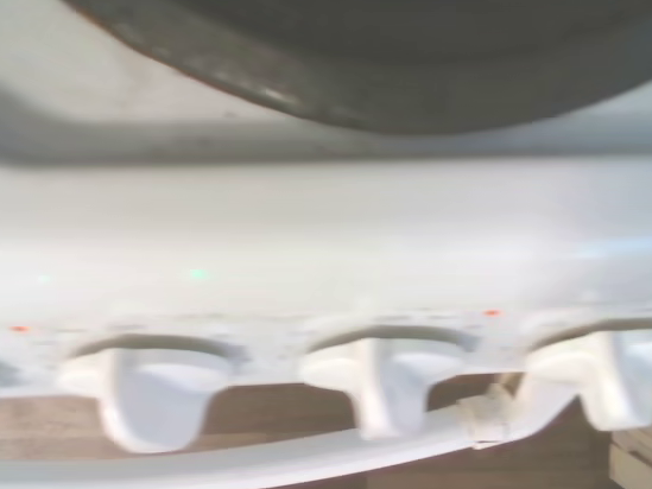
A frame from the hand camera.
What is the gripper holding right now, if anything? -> Nothing visible
What's the camera depth reading for the oven handle at (221, 471), in mm? -> 300
Could you tell me how far apart the spot at pixel (101, 139) and the oven handle at (221, 471) really are, in mm? -> 184
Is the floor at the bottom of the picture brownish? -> Yes, it is
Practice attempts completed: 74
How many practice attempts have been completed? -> 74 attempts
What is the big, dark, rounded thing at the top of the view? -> A pan or a stove burner
I need to know which is nearer the camera, the spot at pixel (550, 443) or the spot at pixel (347, 186). -> spot at pixel (347, 186)
